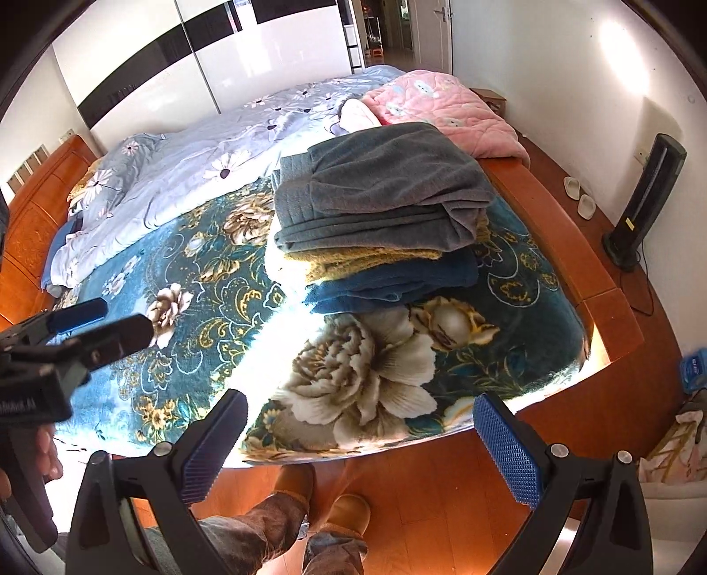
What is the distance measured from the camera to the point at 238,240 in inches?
22.35

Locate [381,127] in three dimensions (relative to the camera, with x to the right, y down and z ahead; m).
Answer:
(0.035, -0.248, 0.323)

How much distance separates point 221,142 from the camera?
2.691 feet

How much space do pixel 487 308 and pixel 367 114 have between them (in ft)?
1.707

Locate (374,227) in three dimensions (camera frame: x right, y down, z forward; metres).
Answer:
(0.020, -0.082, 0.280)

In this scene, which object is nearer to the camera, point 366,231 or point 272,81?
point 366,231

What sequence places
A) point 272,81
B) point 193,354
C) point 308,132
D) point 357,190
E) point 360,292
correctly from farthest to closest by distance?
point 272,81 → point 308,132 → point 193,354 → point 360,292 → point 357,190

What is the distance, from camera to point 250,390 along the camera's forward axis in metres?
0.387

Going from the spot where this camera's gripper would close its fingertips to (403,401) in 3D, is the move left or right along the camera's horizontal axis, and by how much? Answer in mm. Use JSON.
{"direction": "right", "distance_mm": 62}

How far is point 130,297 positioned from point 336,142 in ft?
2.269

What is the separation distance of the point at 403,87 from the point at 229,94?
1529 millimetres

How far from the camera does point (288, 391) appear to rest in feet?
1.240

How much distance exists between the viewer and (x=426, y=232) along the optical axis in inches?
11.27

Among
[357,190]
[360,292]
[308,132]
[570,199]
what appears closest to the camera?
[357,190]

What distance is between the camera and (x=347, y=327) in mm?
408

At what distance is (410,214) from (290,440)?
1.101 feet

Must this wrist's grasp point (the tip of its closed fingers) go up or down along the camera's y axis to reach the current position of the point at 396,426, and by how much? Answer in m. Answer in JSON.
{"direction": "down", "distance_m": 0.127}

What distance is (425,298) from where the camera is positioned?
40.6 cm

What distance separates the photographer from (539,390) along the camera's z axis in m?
0.325

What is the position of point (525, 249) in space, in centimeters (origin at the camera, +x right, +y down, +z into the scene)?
(31.1, -10.2, 42.2)

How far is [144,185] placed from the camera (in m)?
0.875

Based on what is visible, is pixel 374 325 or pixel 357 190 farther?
pixel 374 325

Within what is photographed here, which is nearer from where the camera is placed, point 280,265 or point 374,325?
point 280,265

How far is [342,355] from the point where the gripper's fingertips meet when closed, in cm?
26.3

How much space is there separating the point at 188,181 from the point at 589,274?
3.621ft

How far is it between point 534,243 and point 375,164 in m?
0.360

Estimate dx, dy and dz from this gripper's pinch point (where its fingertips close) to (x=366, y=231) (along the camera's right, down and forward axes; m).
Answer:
(0.010, -0.114, 0.153)
